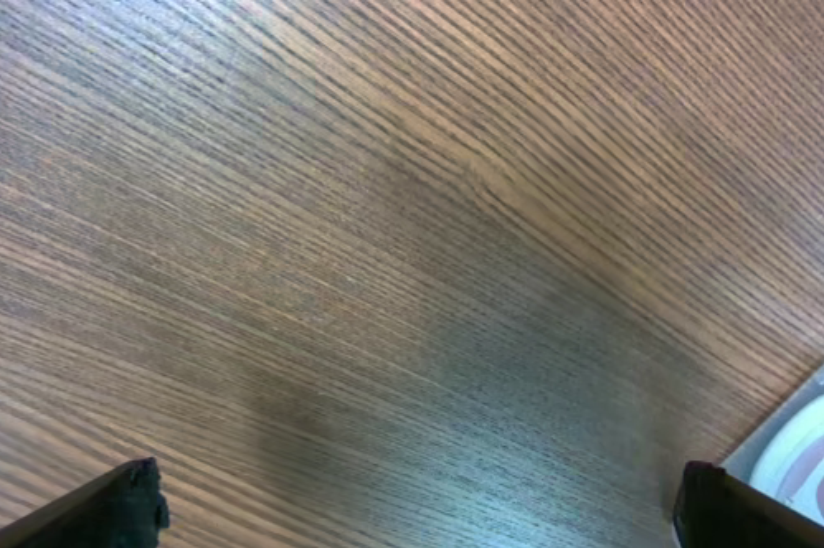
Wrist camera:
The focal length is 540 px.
(1) teleop check: sideways distance from claw to the white bottle at pixel <823, 471>?
Solution: 13.9 cm right.
(2) Let me know the depth of the white bottle at pixel <823, 471>.
Solution: 18.3 cm.
